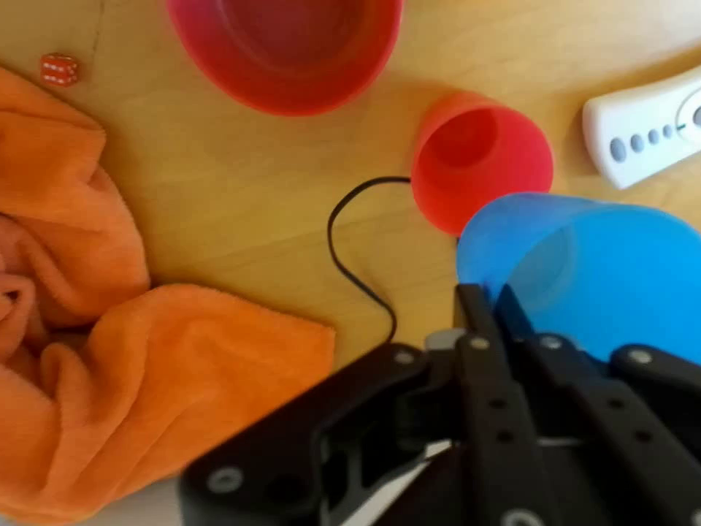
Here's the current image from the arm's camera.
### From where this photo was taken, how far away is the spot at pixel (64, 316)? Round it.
0.41m

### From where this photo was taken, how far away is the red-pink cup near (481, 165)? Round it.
0.36m

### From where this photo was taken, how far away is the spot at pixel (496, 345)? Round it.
0.12m

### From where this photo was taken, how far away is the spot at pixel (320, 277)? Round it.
0.42m

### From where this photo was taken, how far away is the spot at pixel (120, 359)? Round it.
0.37m

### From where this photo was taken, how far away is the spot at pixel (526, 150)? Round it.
0.33m

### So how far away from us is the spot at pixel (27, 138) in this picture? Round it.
0.34m

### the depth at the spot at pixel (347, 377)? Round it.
0.11m

